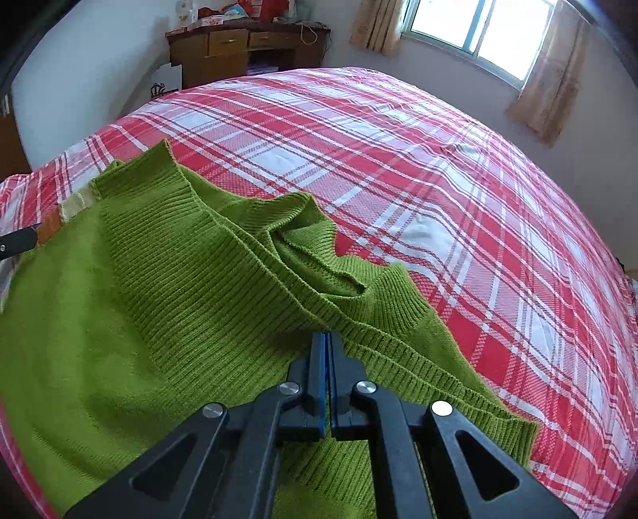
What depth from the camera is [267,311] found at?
0.114 meters

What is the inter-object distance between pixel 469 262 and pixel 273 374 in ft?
0.586

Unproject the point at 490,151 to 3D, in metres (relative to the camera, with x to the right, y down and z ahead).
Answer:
(0.401, -0.293, 0.422)

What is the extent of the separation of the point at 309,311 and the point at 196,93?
18.50 inches

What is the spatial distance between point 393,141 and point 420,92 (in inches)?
27.54

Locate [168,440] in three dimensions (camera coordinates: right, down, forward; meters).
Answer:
(-0.041, 0.045, 0.045)

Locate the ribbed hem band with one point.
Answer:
[398, 351]

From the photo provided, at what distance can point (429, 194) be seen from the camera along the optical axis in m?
0.227

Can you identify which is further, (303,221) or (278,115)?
(278,115)

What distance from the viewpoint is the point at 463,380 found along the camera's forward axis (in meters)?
0.114

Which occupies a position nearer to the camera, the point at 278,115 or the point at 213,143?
the point at 213,143

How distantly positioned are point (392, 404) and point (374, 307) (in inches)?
2.69

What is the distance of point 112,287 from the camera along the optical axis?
105 mm

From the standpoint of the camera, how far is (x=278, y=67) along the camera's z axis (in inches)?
51.57

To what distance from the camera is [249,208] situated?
15.2 centimetres

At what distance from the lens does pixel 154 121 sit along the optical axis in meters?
0.244

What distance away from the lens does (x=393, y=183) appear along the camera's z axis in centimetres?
22.8

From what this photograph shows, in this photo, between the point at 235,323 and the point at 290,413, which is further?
the point at 235,323
